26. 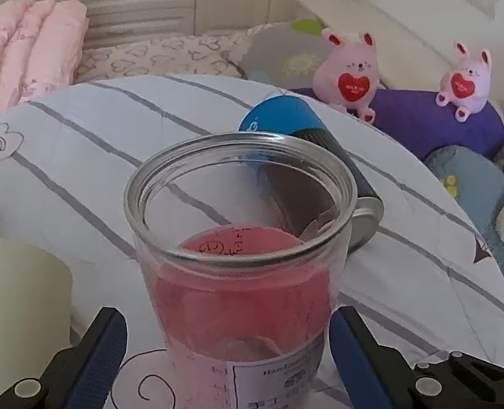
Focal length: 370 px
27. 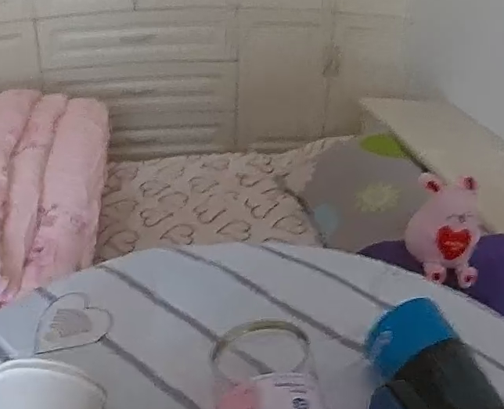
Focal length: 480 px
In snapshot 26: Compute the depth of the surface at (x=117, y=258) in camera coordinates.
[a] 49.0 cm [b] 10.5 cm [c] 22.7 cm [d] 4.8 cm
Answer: [c] 22.7 cm
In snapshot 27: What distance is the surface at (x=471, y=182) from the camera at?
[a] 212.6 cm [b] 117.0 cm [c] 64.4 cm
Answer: [c] 64.4 cm
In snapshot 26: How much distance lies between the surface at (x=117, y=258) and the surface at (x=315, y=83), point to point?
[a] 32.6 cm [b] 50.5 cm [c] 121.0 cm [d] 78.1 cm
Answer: [b] 50.5 cm
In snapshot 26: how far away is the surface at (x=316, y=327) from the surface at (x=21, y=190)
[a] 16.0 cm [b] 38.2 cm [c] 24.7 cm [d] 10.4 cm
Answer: [c] 24.7 cm
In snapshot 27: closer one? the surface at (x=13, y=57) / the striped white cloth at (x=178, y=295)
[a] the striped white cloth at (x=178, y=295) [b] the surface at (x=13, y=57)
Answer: [a] the striped white cloth at (x=178, y=295)
